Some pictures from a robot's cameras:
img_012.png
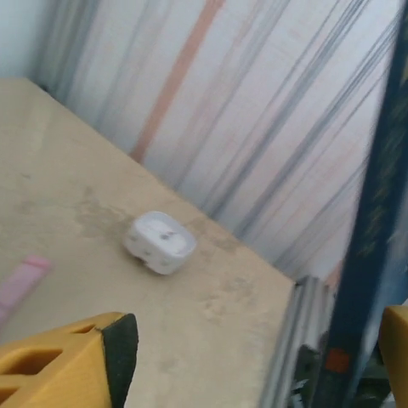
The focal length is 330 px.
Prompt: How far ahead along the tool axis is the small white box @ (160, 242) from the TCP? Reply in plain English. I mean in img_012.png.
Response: The forward distance from the fingertips along the approach axis to the small white box @ (160, 242) is 33.1cm.

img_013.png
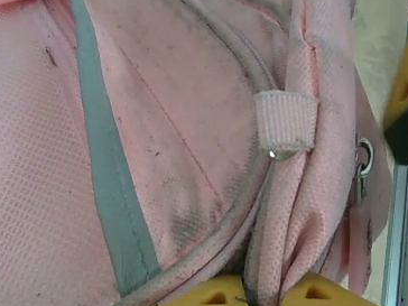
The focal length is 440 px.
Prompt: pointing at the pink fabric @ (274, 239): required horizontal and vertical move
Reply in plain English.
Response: Lining the jaws up with the pink fabric @ (274, 239) requires a translation of 0.1cm right and 1.8cm up.

